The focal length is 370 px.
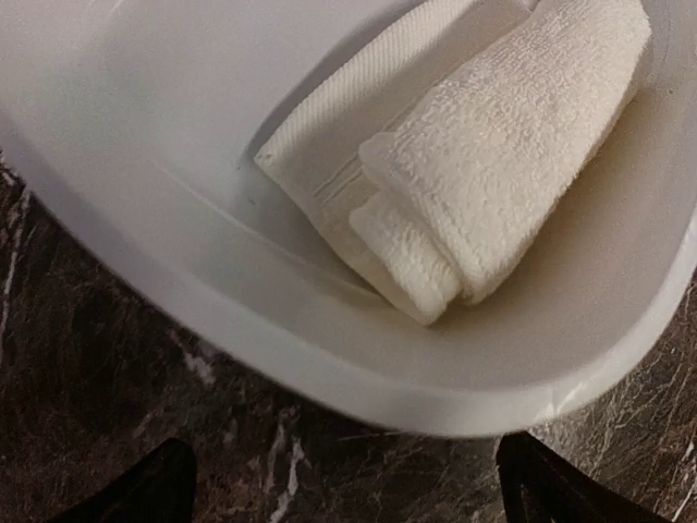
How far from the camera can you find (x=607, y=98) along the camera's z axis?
81 millimetres

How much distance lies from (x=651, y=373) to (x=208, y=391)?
0.20 m

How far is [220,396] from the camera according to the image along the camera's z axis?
136mm

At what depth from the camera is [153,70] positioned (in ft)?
0.46

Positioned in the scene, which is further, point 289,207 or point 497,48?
point 289,207

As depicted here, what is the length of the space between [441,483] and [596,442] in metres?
0.08

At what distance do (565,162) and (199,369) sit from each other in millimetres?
144

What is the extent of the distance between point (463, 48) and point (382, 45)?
0.03 meters

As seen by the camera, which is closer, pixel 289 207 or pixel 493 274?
pixel 493 274

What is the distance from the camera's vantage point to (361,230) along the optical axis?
0.302 feet

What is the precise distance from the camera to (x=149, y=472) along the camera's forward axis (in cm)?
6.9

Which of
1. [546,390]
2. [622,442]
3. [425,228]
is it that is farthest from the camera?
[622,442]

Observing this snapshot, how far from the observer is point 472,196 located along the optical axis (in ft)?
0.26

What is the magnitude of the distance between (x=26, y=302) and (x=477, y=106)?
8.25 inches

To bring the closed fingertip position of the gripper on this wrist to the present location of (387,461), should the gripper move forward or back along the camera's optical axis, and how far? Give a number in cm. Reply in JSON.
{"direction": "forward", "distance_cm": 4.0}

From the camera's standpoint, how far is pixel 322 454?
13.4 centimetres

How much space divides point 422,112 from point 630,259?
0.06 meters

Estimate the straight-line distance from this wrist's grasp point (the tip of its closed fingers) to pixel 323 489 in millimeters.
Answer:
56

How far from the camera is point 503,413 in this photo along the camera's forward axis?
0.06 metres

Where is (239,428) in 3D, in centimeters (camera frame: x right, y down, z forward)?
(-4.0, 6.6, 13.5)

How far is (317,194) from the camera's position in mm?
129

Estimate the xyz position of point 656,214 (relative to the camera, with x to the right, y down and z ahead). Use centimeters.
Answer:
(8.0, -1.2, 7.0)

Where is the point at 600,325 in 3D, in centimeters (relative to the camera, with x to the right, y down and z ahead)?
(5.3, 1.3, 6.3)

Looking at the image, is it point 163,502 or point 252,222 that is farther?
point 252,222

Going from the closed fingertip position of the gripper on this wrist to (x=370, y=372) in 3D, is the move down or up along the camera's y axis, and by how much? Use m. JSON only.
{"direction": "up", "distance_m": 0.036}

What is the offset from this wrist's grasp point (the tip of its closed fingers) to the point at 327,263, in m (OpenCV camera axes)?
(-0.007, -0.054, 0.040)

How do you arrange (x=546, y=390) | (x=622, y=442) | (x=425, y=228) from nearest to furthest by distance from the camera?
1. (x=546, y=390)
2. (x=425, y=228)
3. (x=622, y=442)
